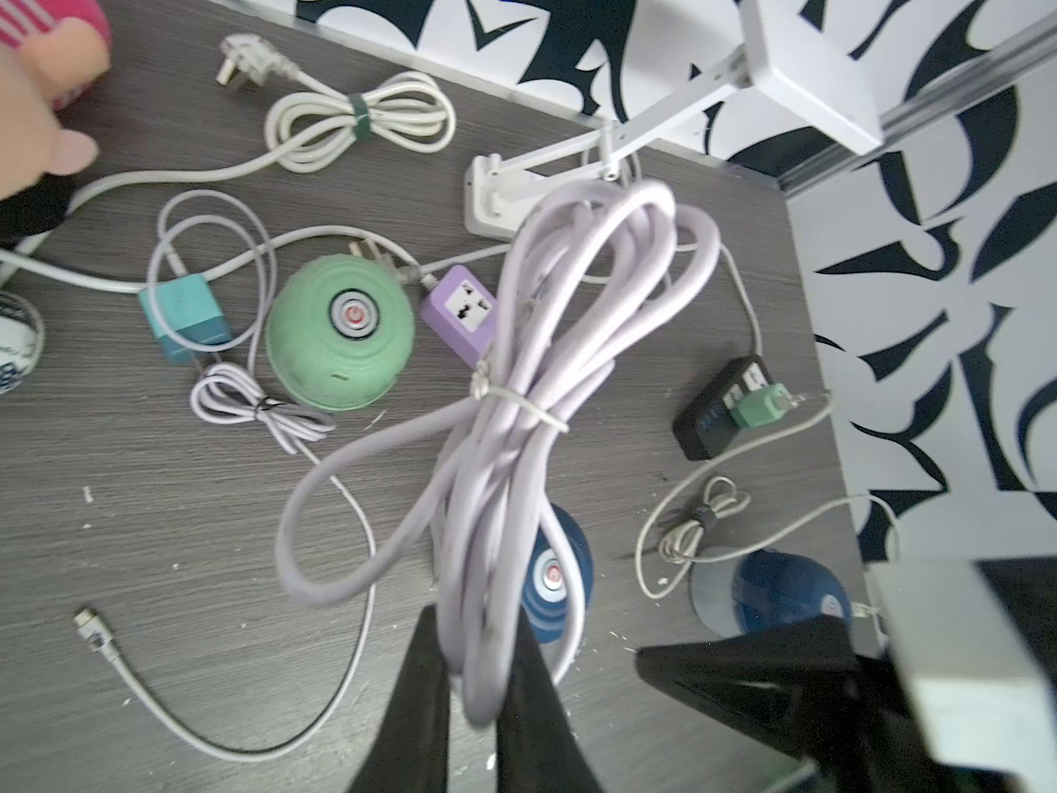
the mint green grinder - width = 8.1cm
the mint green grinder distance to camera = 24.9cm
